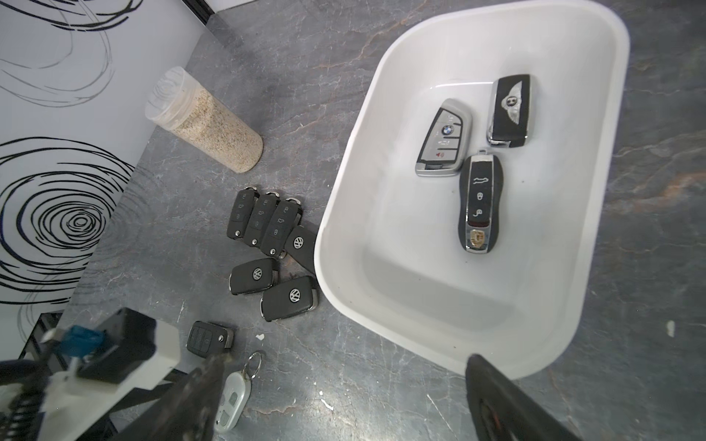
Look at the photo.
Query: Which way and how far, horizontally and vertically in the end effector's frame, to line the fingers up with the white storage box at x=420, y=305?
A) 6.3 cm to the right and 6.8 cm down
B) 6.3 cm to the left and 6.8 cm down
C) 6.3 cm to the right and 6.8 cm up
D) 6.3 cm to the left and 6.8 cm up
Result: A
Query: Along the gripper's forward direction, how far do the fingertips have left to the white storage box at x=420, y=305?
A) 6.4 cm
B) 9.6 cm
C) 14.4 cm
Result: B
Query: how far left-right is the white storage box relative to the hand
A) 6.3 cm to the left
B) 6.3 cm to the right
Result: B
